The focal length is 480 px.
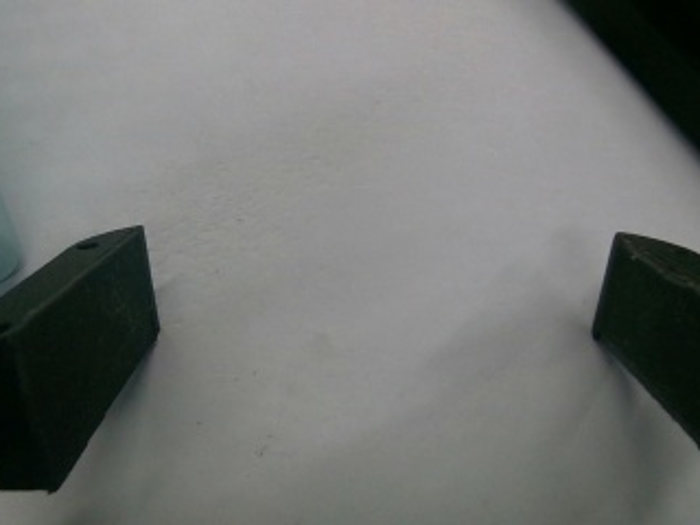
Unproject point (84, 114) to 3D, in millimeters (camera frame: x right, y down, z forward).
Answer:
(-68, -38, 119)

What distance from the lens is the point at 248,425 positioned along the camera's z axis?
0.088m

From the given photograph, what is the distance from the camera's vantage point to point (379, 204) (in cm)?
11.2

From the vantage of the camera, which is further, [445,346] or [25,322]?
[445,346]

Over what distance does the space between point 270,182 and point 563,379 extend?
0.254 ft

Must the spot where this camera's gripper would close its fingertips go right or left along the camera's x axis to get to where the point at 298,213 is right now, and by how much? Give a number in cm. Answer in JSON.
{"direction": "left", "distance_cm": 2.1}

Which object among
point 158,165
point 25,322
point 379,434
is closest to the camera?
point 25,322

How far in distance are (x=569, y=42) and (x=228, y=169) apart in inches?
4.24

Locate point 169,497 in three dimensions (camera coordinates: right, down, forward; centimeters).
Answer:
(-3.2, 4.1, 8.2)

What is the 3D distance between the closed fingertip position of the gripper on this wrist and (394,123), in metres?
0.044

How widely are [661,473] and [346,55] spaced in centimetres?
12.3

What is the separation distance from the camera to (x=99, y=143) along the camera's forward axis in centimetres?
11.6

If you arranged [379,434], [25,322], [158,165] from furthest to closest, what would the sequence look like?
[158,165], [379,434], [25,322]

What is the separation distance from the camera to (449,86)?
130 millimetres

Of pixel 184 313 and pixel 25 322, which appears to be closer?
pixel 25 322

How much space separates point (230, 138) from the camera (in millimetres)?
118

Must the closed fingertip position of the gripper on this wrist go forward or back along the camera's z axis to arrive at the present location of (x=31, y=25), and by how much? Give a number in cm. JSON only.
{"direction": "forward", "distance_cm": 2.0}

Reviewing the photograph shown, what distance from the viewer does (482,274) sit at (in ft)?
0.346

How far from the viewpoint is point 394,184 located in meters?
0.115

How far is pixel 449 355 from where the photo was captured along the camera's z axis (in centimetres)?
9.7

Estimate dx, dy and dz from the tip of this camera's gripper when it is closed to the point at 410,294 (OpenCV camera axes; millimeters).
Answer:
(4, 0, -10)

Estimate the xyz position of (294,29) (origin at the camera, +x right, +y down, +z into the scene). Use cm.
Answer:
(-1.6, -6.8, 13.7)

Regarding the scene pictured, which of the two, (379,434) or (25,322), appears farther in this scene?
(379,434)

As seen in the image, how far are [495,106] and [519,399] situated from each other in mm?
78

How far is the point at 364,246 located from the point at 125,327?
5.2cm

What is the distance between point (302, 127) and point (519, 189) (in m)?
0.056

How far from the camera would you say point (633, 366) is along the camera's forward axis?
7.9 centimetres
